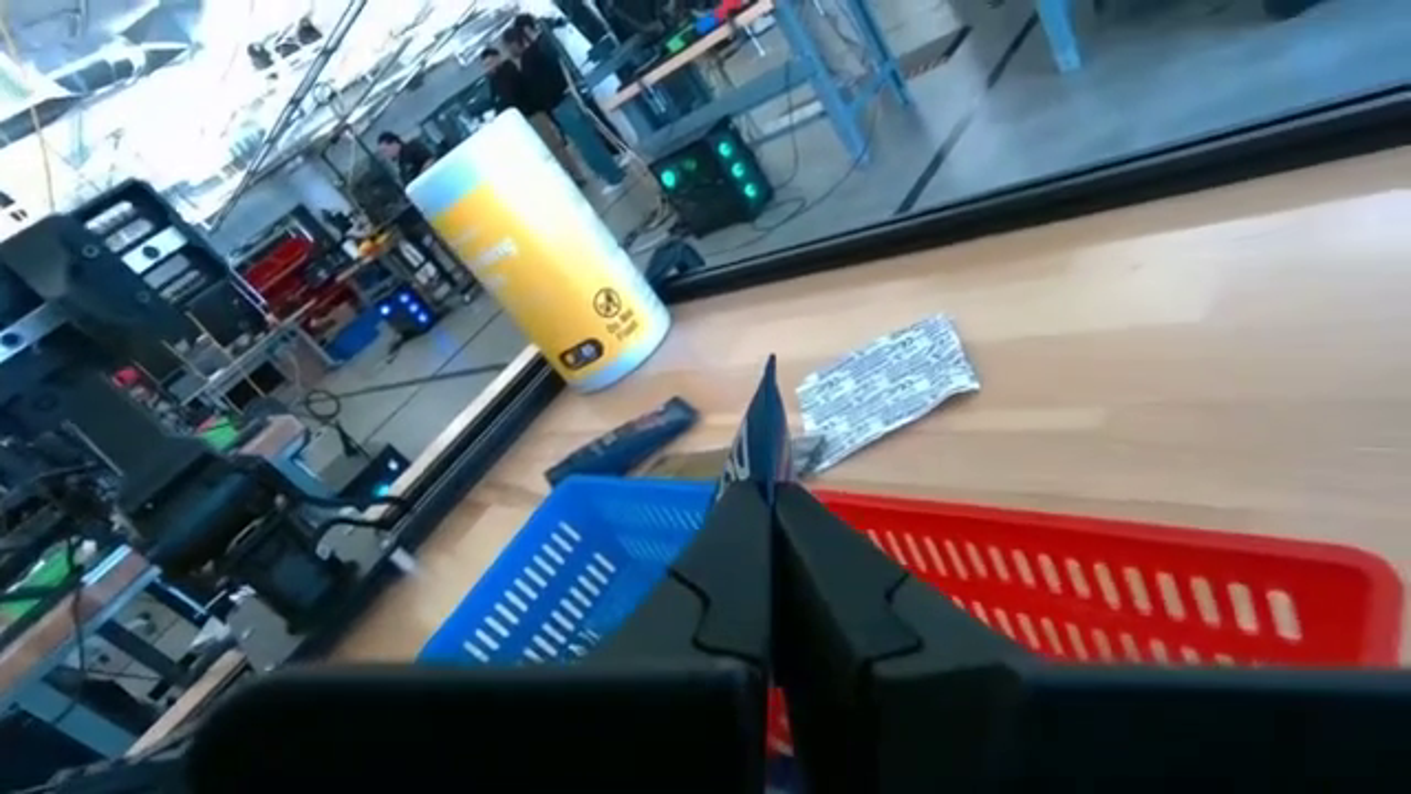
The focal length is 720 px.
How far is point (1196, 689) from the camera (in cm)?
3.5
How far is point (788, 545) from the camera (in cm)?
8.6
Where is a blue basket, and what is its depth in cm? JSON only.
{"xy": [576, 572], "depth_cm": 35.2}
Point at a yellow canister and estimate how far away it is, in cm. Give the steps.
Location: (497, 197)
Endpoints: (458, 147), (634, 367)
Span in the image = sqrt((634 - 458)^2 + (367 - 147)^2) = 282 px
Real span: about 20.8 cm
Depth = focal length * real span / span in the image = 720 * 20.8 / 282 = 53.1 cm
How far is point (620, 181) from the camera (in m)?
4.275
